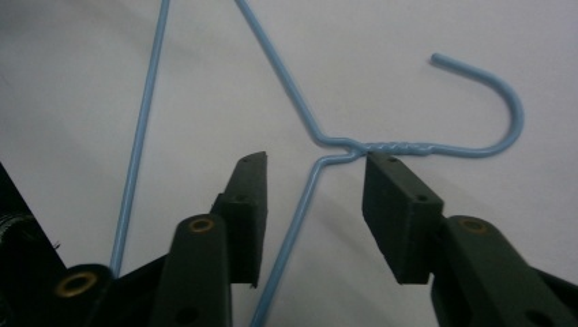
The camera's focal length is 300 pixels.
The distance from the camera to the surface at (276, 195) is 147 mm.
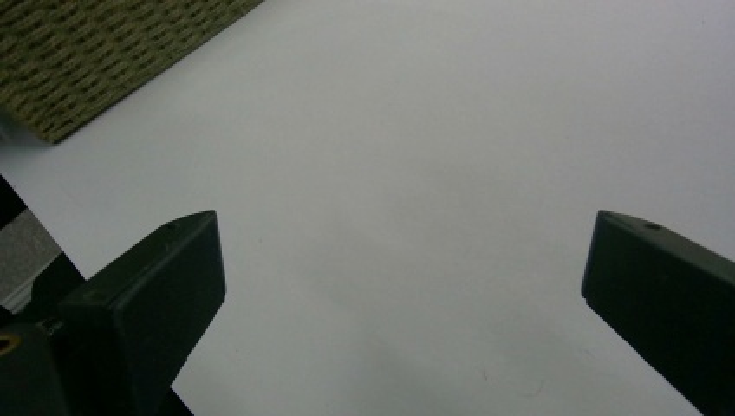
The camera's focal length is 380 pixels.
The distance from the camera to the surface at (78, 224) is 285 mm.
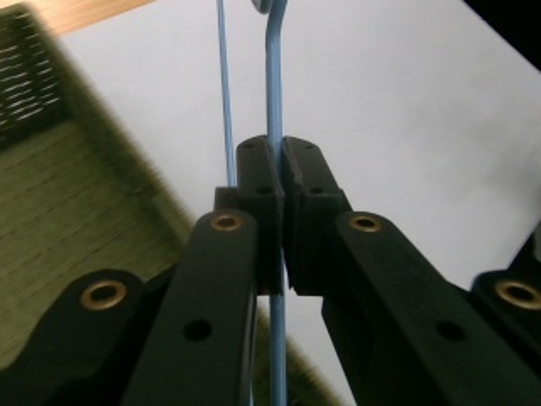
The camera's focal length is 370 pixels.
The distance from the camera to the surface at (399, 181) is 431 mm.
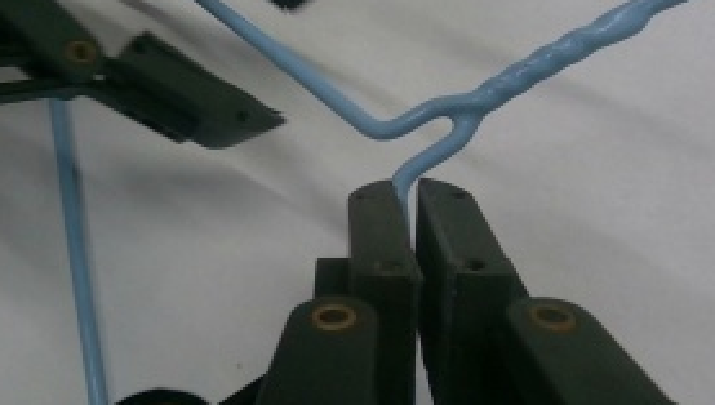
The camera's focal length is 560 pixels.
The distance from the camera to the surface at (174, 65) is 125 mm.
